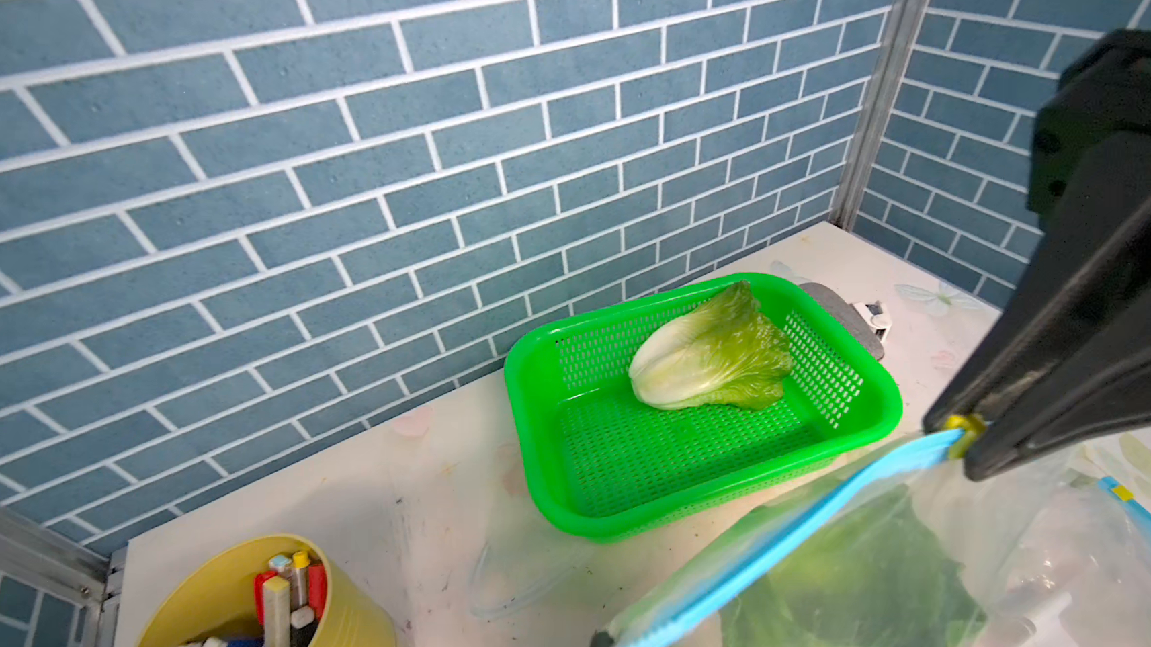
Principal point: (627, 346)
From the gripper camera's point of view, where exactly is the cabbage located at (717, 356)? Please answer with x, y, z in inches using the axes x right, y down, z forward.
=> 4.5, -1.0, 19.9
